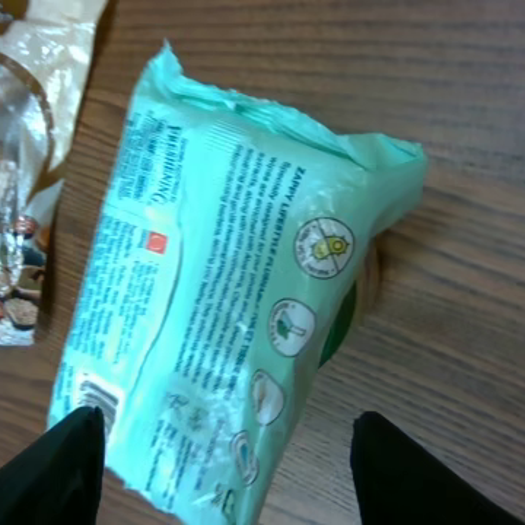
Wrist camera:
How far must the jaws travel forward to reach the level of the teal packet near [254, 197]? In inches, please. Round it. 1
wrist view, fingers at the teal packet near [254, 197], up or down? up
